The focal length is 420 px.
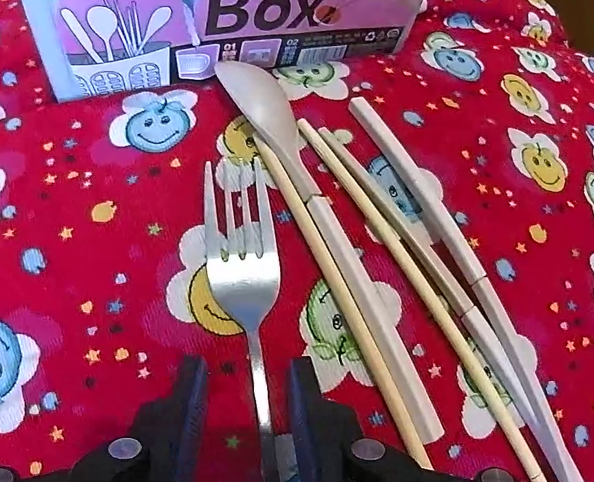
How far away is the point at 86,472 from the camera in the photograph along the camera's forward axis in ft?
0.20

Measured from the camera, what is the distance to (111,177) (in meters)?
0.15

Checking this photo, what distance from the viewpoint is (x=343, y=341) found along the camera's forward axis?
0.13 meters

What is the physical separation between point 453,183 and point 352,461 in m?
0.12

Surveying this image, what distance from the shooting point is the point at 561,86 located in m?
0.22

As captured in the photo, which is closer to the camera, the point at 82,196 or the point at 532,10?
the point at 82,196

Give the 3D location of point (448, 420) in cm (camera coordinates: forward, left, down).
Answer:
(12.2, -5.0, 5.7)

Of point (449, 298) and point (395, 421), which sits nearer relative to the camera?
point (395, 421)

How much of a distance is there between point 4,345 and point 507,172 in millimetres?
212

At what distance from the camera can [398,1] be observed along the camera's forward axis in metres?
0.18

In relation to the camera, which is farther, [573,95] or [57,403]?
[573,95]

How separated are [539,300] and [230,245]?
0.12 m

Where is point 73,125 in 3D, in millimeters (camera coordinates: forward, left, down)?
(156, 92, -50)

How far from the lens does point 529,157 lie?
0.18 metres

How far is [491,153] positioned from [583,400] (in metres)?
0.11

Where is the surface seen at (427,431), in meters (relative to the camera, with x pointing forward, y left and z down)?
(0.115, -0.041, 0.057)

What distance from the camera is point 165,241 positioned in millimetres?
138

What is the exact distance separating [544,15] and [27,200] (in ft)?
1.31

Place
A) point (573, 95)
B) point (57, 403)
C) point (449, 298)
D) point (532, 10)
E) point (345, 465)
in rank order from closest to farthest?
1. point (345, 465)
2. point (57, 403)
3. point (449, 298)
4. point (573, 95)
5. point (532, 10)

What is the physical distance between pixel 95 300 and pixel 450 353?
0.12 meters

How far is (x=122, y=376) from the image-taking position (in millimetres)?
117

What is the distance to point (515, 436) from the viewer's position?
118 mm

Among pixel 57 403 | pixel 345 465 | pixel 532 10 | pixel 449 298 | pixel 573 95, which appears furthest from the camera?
pixel 532 10
